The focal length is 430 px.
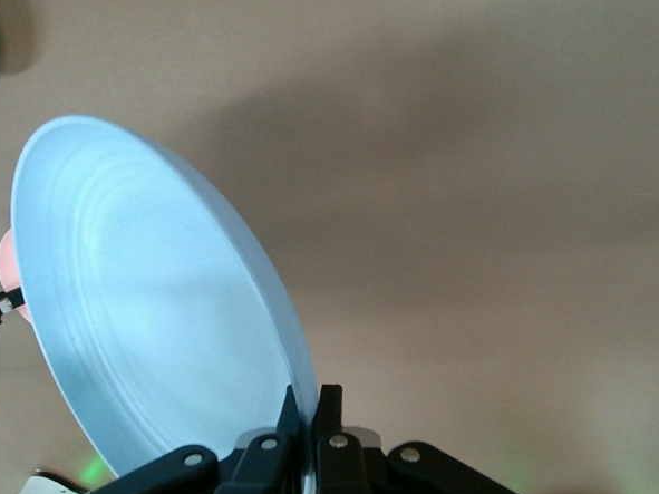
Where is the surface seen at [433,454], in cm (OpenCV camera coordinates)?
(2.6, 5.3, 10.7)

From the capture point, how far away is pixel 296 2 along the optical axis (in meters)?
0.356

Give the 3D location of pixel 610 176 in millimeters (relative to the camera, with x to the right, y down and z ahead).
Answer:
(232, -58, 347)

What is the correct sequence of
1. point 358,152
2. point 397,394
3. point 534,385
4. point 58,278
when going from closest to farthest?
point 58,278, point 358,152, point 534,385, point 397,394

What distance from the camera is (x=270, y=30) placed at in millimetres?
372

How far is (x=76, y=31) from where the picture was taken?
424 mm

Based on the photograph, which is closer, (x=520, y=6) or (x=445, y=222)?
(x=520, y=6)

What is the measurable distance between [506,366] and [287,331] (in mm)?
408

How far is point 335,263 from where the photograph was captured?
18.56 inches

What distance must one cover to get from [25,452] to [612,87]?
3.809 ft

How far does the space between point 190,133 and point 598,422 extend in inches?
21.42

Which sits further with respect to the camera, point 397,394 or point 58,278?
point 397,394

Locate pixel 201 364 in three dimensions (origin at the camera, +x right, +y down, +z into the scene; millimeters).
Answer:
(-65, 60, 222)

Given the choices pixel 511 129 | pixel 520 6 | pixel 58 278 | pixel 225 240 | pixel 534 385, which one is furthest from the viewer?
pixel 534 385

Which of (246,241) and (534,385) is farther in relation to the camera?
(534,385)

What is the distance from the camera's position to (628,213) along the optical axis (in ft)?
1.171

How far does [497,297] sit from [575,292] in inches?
2.82

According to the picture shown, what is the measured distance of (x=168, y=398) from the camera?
23.8cm

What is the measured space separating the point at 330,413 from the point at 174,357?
0.126m

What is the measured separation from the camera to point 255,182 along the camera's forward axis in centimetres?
44.9

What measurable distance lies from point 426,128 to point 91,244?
0.274 meters

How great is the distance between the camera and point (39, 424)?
0.818 meters

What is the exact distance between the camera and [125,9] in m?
0.399
